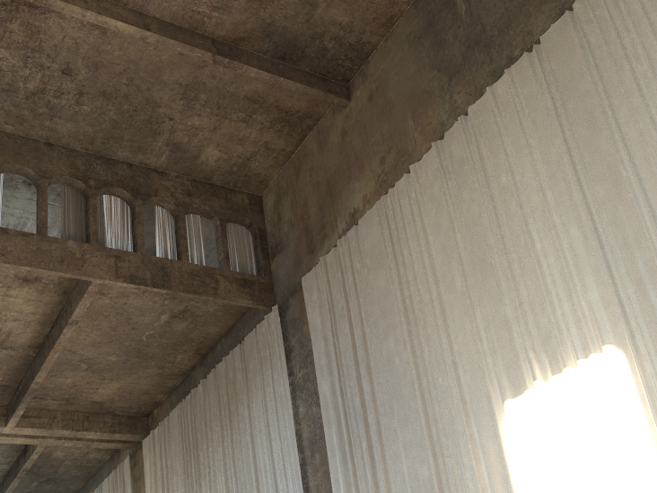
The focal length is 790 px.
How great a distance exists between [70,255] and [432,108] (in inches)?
262

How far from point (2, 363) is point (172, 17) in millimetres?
8775

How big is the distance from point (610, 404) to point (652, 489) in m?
1.05

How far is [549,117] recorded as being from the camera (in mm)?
10147

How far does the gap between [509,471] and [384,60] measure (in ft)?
25.0

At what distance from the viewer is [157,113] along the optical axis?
14890mm

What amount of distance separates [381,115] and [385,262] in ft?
8.98

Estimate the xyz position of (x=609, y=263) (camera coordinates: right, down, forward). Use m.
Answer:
(3.15, 0.19, 8.86)

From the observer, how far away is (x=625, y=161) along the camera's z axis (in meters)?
8.99

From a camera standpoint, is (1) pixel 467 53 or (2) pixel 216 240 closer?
(1) pixel 467 53

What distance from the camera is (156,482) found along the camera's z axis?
1929 centimetres

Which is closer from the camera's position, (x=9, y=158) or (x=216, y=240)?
(x=9, y=158)

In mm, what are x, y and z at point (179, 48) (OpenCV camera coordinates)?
(-2362, -3110, 13241)

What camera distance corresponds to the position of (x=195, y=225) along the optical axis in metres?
16.3

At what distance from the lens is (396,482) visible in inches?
443

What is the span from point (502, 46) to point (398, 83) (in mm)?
2417

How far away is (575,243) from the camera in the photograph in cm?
931

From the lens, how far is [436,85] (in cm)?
1261

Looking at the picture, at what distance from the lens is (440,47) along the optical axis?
12736mm

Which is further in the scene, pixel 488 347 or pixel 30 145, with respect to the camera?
pixel 30 145

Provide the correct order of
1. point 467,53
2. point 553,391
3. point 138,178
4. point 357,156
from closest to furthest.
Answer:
point 553,391 → point 467,53 → point 357,156 → point 138,178

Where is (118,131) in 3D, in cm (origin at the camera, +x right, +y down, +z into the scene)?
(-388, -208, 1512)

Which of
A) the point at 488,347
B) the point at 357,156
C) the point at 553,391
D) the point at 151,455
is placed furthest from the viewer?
the point at 151,455
